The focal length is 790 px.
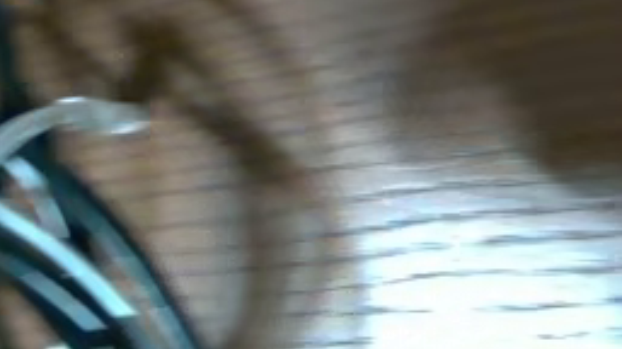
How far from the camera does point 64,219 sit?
16.3 centimetres

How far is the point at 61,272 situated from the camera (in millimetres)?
163

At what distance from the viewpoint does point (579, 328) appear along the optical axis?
0.131 metres

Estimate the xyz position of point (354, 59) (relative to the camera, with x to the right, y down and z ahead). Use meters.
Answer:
(0.007, -0.020, 0.134)

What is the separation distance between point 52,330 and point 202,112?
64mm

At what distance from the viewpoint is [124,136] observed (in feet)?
0.508

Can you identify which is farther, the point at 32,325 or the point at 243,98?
the point at 32,325

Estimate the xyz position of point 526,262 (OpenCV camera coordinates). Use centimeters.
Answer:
(3.6, 1.5, 13.2)

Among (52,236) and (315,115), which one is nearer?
(315,115)

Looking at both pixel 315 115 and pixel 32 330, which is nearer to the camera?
pixel 315 115

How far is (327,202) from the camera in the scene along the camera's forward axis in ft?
0.466

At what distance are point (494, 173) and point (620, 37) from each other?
29 millimetres

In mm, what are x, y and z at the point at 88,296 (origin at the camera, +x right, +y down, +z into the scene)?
(-47, 26, 164)

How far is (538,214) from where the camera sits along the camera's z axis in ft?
0.423

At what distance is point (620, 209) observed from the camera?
124 millimetres

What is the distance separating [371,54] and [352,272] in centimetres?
4.0

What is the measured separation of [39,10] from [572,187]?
106 millimetres

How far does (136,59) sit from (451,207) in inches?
2.57

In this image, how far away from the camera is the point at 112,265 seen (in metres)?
0.163

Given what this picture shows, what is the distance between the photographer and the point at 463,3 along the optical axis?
0.126 m

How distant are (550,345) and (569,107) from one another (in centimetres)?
4.0
